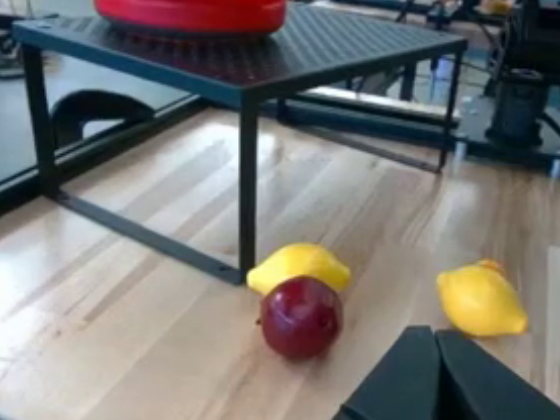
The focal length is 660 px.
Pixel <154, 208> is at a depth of 0.568 metres.
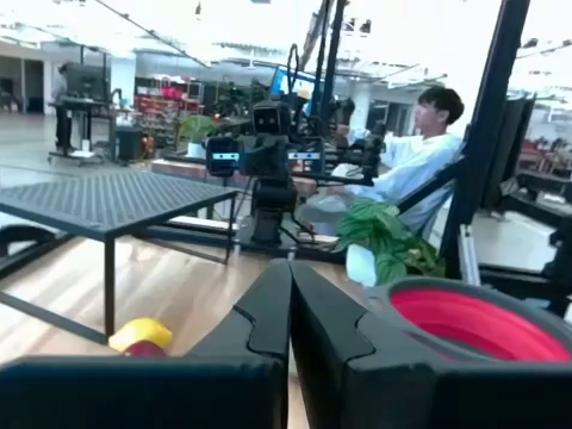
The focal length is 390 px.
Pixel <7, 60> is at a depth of 4.109 metres.
